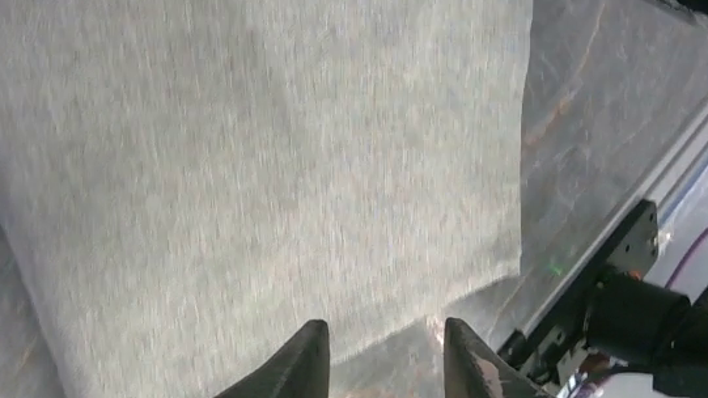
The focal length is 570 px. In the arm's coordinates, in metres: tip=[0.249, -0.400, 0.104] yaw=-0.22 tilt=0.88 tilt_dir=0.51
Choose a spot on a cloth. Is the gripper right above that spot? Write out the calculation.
Cloth: pixel (237, 101)
Spot straight below the gripper: (223, 246)
Error right in the picture ≈ 0.011 m
Error up in the picture ≈ 0.053 m
Picture right, in the arm's axes = (cos(yaw), sin(yaw)) = (cos(-0.22), sin(-0.22)) = (0.976, -0.218)
Picture up, in the arm's axes = (-sin(yaw), cos(yaw)) = (0.218, 0.976)
Move = error right × picture right + error up × picture up = 0.011 × (0.976, -0.218) + 0.053 × (0.218, 0.976) = (0.022, 0.049) m
New position = tip + move = (0.249, -0.400) + (0.022, 0.049) = (0.271, -0.351) m
Length of the move = √(0.022² + 0.049²) = 0.054 m
Lined up (within 0.02 m)? 0.054 ≥ 0.02, so no
